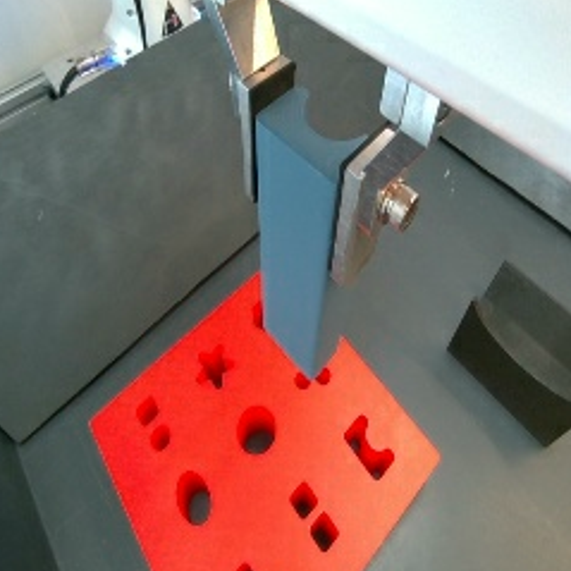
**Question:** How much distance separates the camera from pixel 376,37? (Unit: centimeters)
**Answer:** 8.0 cm

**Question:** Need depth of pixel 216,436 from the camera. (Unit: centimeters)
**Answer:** 33.5 cm

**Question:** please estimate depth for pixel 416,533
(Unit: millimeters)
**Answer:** 341 mm

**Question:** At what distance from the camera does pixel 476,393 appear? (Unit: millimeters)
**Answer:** 403 mm

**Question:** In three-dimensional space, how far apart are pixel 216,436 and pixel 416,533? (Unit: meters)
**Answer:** 0.197 m

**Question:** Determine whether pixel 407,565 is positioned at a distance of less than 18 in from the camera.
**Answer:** Yes

